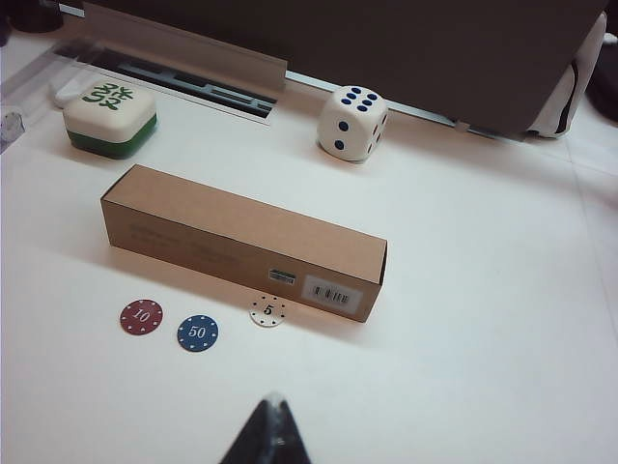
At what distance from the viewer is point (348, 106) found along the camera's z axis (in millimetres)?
618

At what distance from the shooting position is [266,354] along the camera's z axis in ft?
1.408

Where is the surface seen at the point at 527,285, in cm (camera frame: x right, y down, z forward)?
(26.8, 6.9, 55.5)

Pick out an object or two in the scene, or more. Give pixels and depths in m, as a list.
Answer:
- box (242, 239): 0.437 m
- red chip (141, 315): 0.433 m
- white chip (268, 311): 0.460 m

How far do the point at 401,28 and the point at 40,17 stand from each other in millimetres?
611

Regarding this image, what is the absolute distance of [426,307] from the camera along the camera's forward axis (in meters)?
0.503

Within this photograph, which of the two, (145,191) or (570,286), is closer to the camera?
(145,191)

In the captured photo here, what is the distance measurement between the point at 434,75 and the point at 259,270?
0.467 metres

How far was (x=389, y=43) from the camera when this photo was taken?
700 mm

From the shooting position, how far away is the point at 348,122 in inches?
24.46

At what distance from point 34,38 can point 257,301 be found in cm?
64.3

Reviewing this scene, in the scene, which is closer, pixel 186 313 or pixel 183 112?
pixel 186 313

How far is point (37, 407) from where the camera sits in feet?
1.189

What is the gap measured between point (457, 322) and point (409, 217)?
166mm

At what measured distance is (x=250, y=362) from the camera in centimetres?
42.0

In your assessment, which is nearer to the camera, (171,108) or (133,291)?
(133,291)

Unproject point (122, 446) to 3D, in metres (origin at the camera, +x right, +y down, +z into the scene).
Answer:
(-0.155, 0.173, 0.354)

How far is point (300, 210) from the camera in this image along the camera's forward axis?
1.889ft
